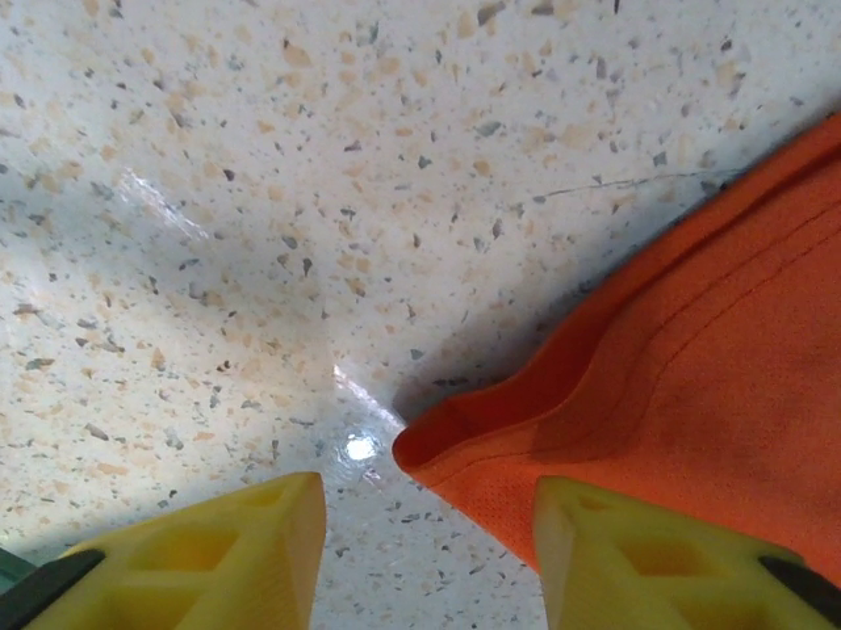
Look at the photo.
Query: Distance of the orange cloth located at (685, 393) from the gripper fingertips? Measure in millimeters.
Result: Around 60 mm.
